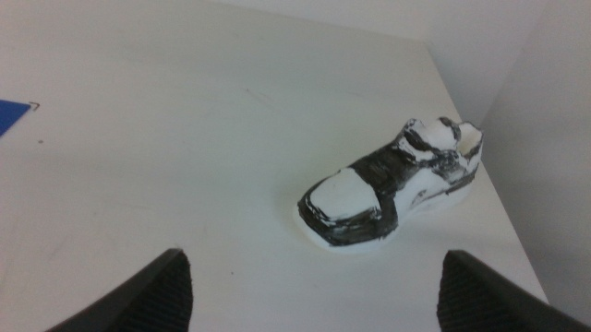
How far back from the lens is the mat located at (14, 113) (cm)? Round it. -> 34 cm
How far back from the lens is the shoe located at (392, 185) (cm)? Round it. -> 28 cm
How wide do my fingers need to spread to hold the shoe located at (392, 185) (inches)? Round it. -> 2 in
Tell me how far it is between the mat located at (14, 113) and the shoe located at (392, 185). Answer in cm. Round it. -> 31 cm
